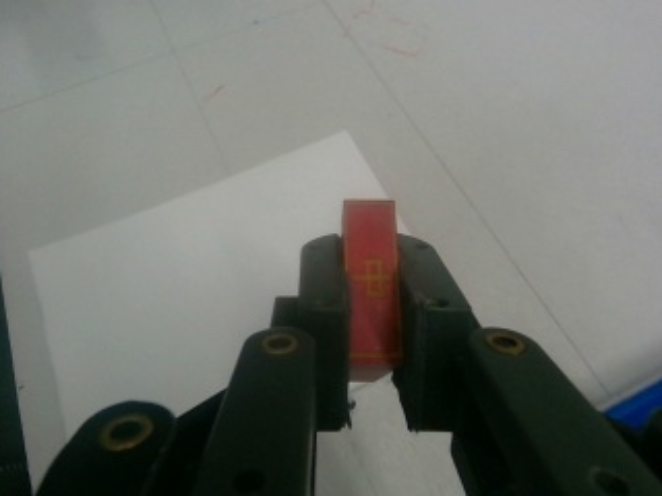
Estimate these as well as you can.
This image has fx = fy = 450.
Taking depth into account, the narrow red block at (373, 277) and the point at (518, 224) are 12.7 cm apart.
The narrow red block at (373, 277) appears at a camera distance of 9.1 cm.
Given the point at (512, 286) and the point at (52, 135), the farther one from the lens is the point at (52, 135).
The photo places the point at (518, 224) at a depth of 19.5 cm.
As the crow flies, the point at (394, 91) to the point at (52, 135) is 17.4 cm.
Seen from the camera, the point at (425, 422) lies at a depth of 7.8 cm.
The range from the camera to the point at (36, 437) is 16.1 cm.
